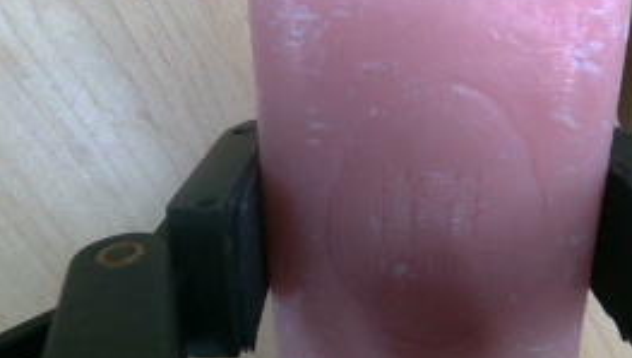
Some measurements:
### what is distance of point (x=234, y=54) to the camera
Give it in cm.
About 14.3 cm

### what is distance of point (x=601, y=32) to the camera
Give it in cm.
About 6.3 cm

### what is distance of point (x=477, y=34) to the camera
Give it in cm.
About 6.5 cm

### what is distance of point (x=407, y=325) to the camera
Give it in cm.
About 8.4 cm

### what is distance of point (x=352, y=13) to the camera
Give it in cm.
About 6.7 cm

### what is distance of point (x=515, y=354) to the camera
Give it in cm.
About 8.3 cm

